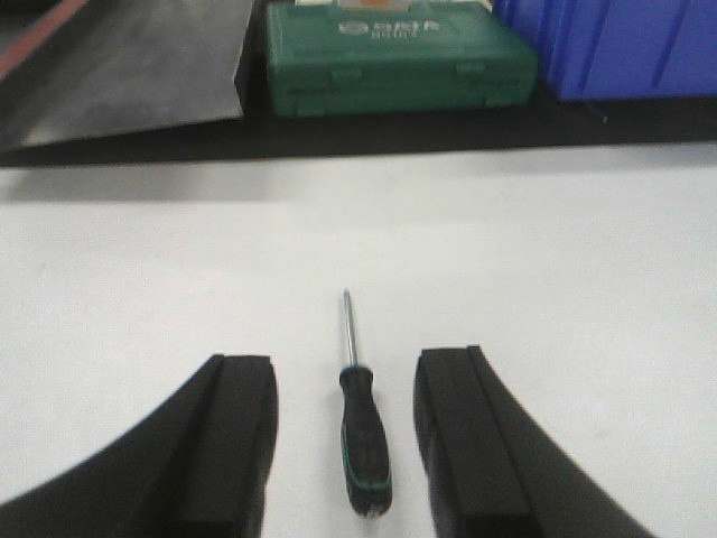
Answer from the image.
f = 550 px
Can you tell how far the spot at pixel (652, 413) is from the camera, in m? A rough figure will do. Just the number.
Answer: 0.41
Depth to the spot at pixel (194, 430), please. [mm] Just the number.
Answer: 84
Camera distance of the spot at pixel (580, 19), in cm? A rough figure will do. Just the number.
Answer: 68
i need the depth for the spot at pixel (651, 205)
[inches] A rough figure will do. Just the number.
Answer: 25
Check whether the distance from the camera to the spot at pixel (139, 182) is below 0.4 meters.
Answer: No
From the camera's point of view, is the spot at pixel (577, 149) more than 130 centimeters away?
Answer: No
